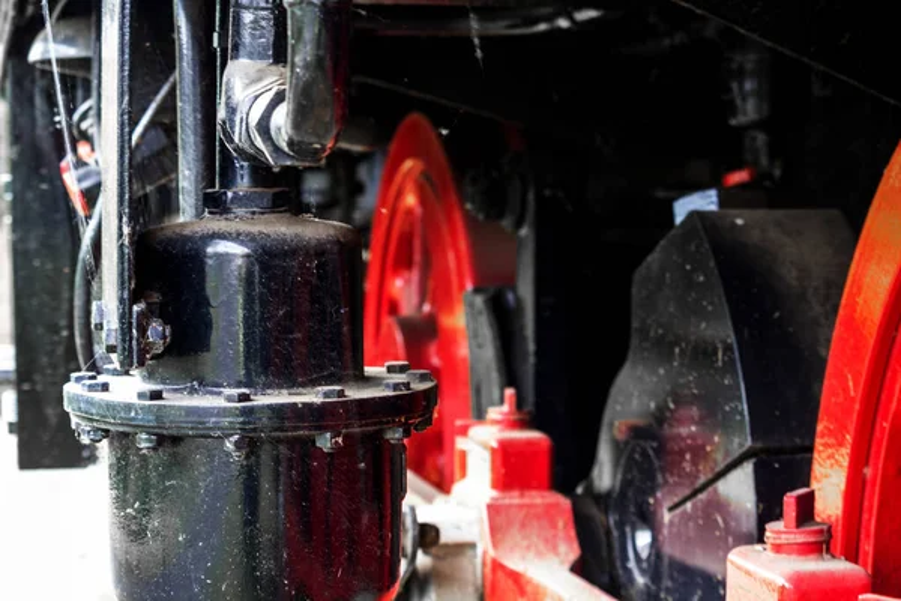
> What depth would a depth sensor at the camera report for pixel (880, 314)?
6.6 ft.
> what depth is the shiny black cylinder at (253, 302) at
6.1 ft.
> how much behind pixel (256, 334) is pixel (661, 386)
2.1 ft.
> please estimate depth for pixel (221, 516)
6.1 ft.
> Please estimate how far pixel (221, 516) lies from the shiny black cylinder at (253, 302).
0.7 ft.
